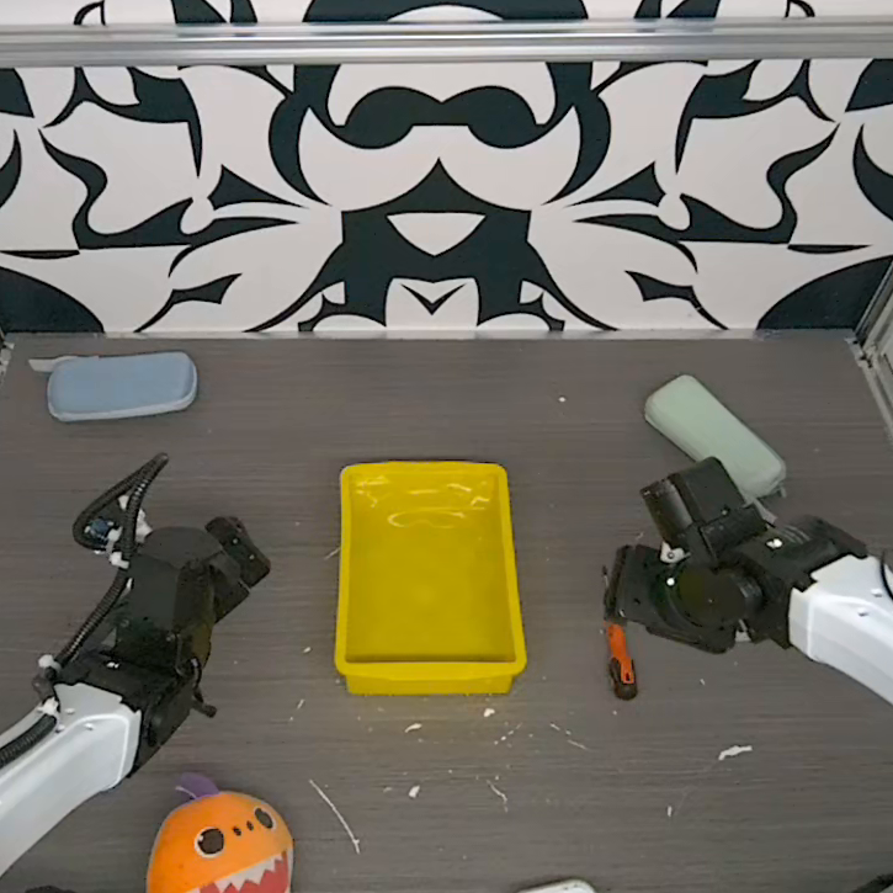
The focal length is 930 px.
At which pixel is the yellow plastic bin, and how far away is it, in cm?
(429, 600), 99.3 cm
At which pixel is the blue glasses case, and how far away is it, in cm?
(120, 384), 114.6 cm
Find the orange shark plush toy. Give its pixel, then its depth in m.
(221, 871), 0.738 m
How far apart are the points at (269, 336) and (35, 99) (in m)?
0.410
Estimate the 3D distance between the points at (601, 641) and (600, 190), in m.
0.529
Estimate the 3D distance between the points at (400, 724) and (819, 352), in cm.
77.0
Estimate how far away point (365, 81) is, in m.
1.016
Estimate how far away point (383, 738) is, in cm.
89.9
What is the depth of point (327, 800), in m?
0.857
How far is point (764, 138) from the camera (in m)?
1.061
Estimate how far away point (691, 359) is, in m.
1.250
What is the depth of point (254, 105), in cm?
102.3
